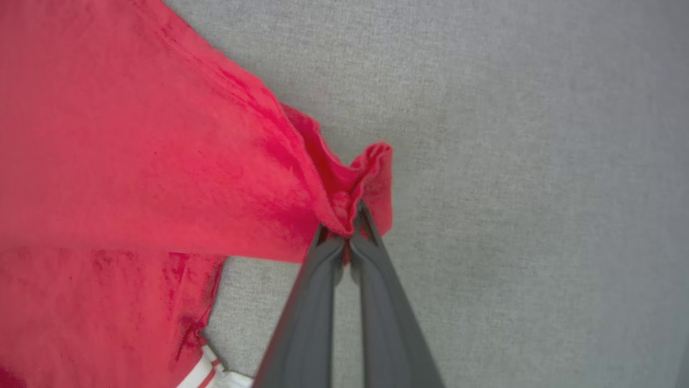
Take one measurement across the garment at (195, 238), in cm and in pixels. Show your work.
True span ≈ 20.8 cm
Edges: (195, 33), (195, 365)
Apparent span = 365 - 33 = 332 px
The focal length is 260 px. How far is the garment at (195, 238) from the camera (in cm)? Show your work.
Distance from the camera = focal length · true span / apparent span = 260 · 20.8 / 332 = 16.3 cm
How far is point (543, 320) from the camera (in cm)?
17.9
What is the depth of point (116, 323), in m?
0.16
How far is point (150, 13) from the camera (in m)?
0.16
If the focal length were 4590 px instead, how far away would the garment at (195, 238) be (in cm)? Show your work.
Distance from the camera = focal length · true span / apparent span = 4590 · 20.8 / 332 = 287.6 cm
